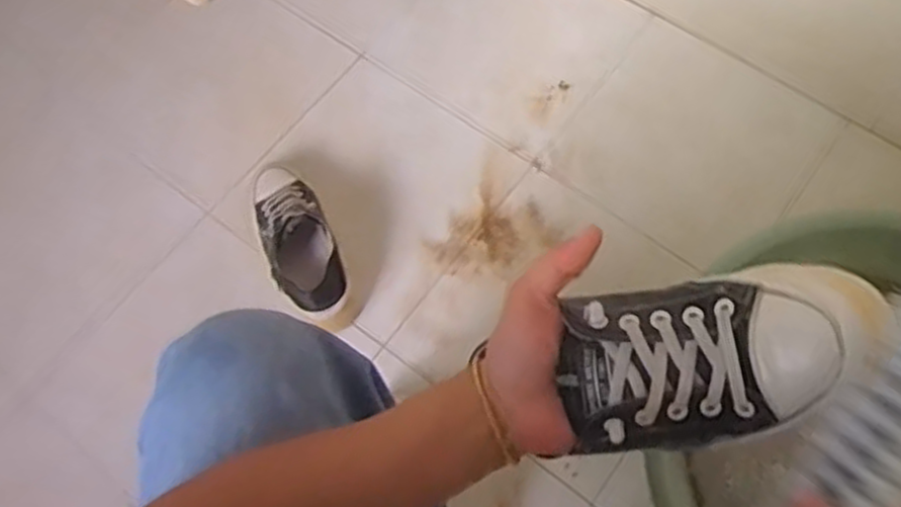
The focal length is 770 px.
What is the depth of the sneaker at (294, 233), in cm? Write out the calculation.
Edge pixels: (272, 165), (324, 320)
Physical span across the view ≈ 20.0 cm
Span in pixels = √((324 − 272)² + (320 − 165)²) = 163 px
Distance = focal length × physical span / span in pixels = 770 × 20.0 / 163 = 94.5 cm
